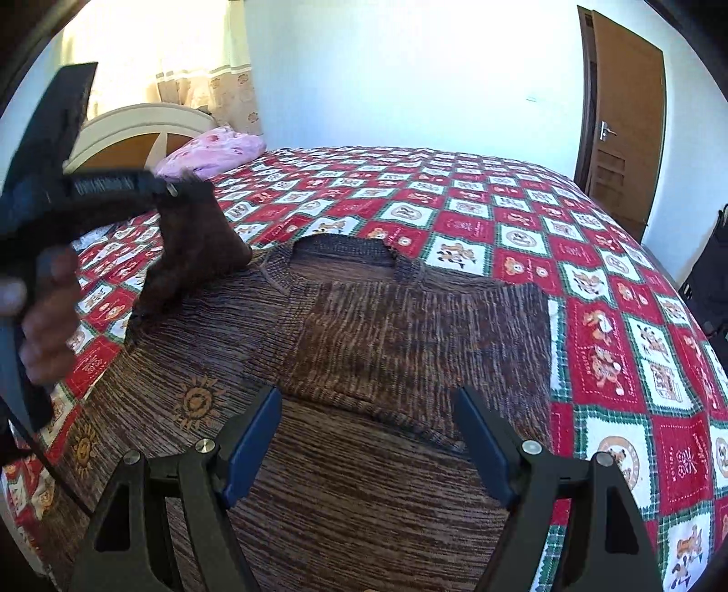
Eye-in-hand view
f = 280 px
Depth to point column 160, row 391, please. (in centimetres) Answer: Point column 160, row 391 sits about 19.0 cm away.
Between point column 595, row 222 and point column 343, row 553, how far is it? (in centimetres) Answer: I'd say 70.1 cm.
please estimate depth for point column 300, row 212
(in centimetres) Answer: Roughly 46.4 cm.
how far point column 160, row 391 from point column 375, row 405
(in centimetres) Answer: Estimated: 18.8 cm.
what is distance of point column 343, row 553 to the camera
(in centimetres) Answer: Point column 343, row 553 sits about 11.1 cm away.
